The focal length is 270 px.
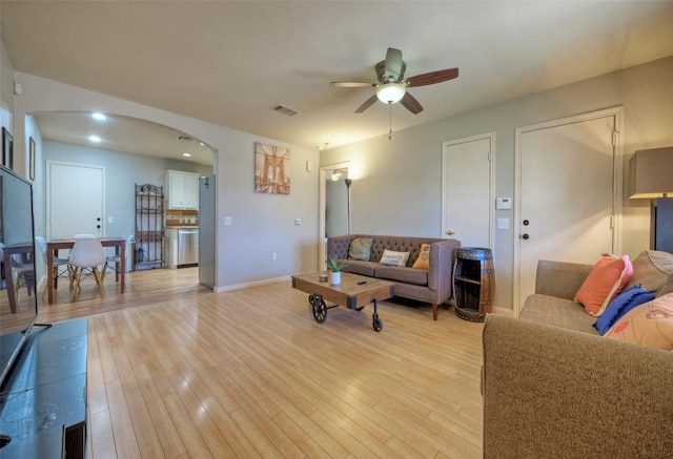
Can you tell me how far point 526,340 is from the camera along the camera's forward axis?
832mm

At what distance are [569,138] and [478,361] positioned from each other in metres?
2.56

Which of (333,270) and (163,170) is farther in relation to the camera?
(163,170)

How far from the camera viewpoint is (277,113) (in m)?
3.71

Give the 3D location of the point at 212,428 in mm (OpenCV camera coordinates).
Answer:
(-680, 1094, 1472)

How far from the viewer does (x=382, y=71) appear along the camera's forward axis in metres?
2.48

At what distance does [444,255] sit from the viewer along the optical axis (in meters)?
3.18

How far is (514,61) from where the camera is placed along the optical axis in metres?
2.45

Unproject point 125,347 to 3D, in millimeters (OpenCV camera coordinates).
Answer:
(-1876, 1048, 2379)

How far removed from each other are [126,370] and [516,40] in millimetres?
4008

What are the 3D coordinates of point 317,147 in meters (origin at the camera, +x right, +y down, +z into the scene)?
(-0.40, -1.68, 5.47)

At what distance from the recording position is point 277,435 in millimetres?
1425

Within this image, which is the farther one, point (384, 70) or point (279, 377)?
point (384, 70)

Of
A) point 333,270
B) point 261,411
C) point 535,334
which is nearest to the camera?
point 535,334

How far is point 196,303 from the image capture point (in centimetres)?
369

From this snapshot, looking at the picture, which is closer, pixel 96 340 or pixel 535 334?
pixel 535 334

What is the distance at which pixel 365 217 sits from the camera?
16.1ft

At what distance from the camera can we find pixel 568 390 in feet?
2.48

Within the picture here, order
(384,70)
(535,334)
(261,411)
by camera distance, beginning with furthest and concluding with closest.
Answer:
1. (384,70)
2. (261,411)
3. (535,334)

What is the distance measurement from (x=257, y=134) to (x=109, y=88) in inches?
79.2

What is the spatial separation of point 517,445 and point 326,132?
439 centimetres

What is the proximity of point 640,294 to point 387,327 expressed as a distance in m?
1.96

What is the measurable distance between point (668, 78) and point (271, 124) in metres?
4.32
